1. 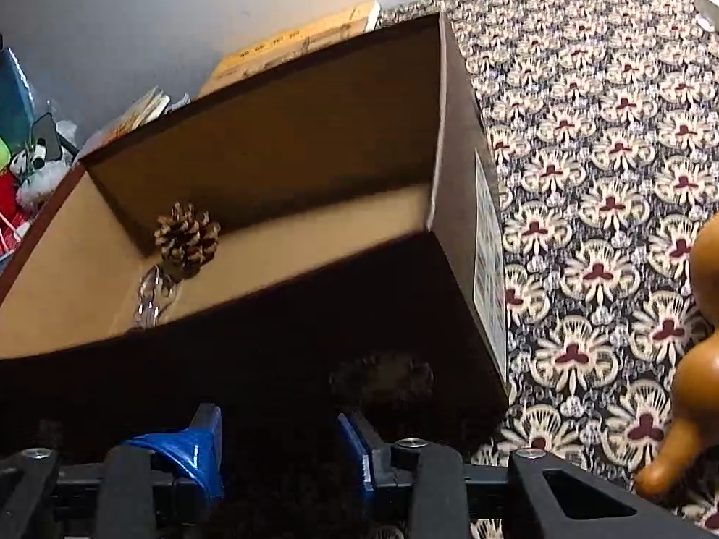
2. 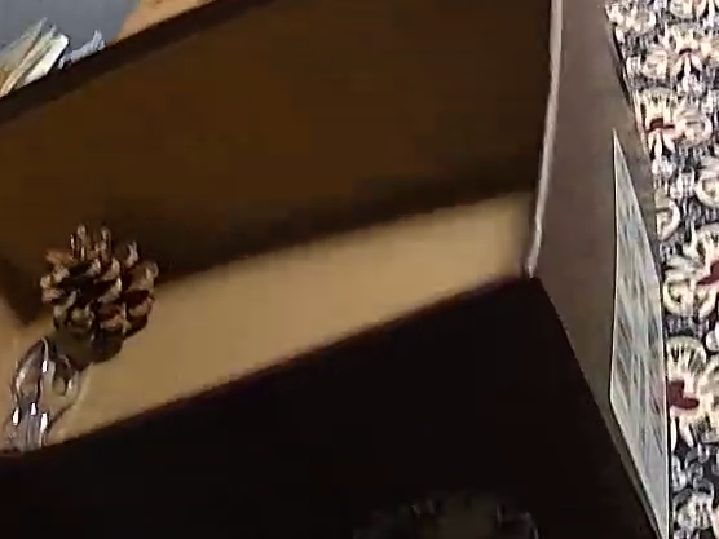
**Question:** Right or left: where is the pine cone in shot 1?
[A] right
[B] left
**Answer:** B

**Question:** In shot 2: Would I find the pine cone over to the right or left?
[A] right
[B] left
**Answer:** B

